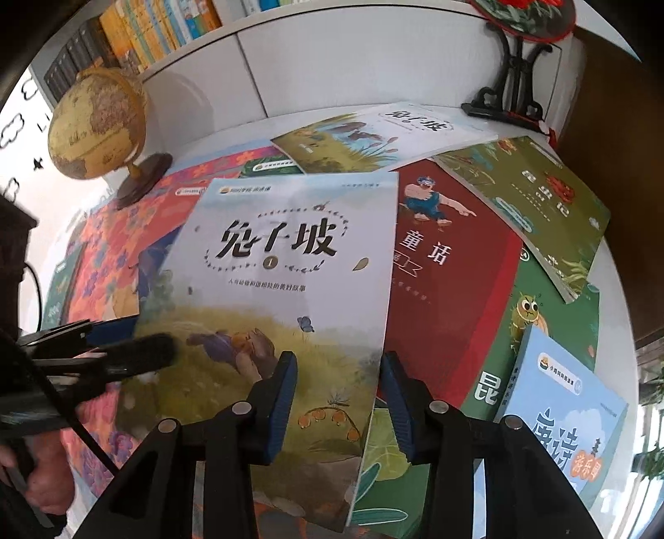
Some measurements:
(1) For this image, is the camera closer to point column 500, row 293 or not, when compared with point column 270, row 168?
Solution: Yes.
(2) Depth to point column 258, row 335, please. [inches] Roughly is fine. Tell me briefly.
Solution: Point column 258, row 335 appears at a camera distance of 5 inches.
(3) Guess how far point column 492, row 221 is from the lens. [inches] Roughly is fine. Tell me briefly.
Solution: Seen from the camera, point column 492, row 221 lies at a depth of 6 inches.
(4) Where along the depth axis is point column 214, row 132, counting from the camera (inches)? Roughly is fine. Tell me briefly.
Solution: The z-distance from the camera to point column 214, row 132 is 14 inches.
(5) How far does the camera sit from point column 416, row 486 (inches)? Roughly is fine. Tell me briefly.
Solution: From where the picture was taken, point column 416, row 486 is about 4 inches away.
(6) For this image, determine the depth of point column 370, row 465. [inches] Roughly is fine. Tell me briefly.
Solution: Point column 370, row 465 appears at a camera distance of 4 inches.
